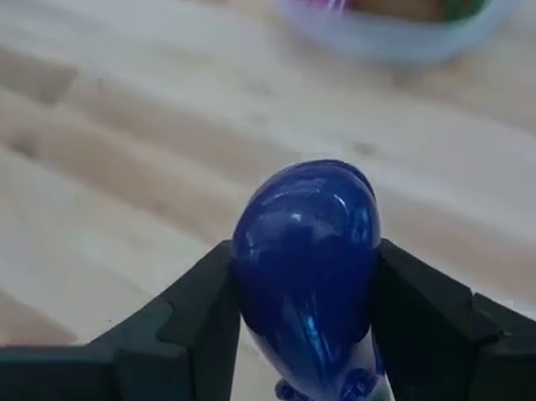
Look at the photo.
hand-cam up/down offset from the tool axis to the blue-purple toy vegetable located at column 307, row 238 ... 1.4 centimetres up.
